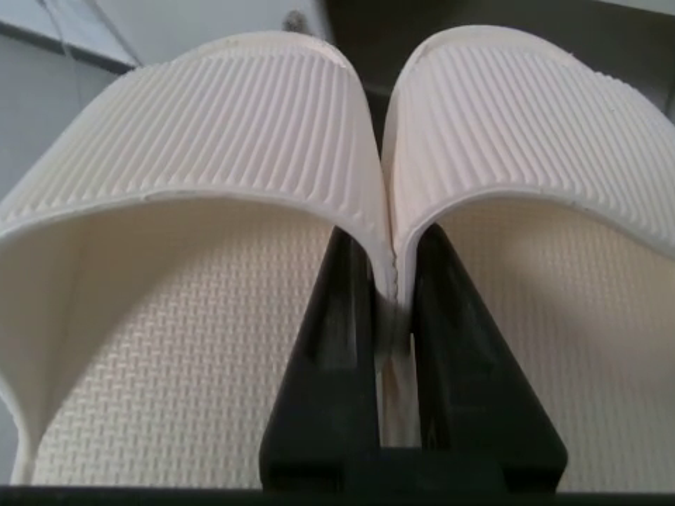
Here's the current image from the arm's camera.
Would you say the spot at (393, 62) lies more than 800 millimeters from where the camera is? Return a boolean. False
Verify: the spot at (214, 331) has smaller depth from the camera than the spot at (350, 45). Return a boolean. True
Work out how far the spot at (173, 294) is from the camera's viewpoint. 138 millimeters
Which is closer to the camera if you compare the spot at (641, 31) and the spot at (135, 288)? The spot at (135, 288)
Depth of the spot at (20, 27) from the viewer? 1462 millimeters
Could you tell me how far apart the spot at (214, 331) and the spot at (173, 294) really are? 18 millimeters
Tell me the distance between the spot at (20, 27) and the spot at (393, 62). 1500 millimeters
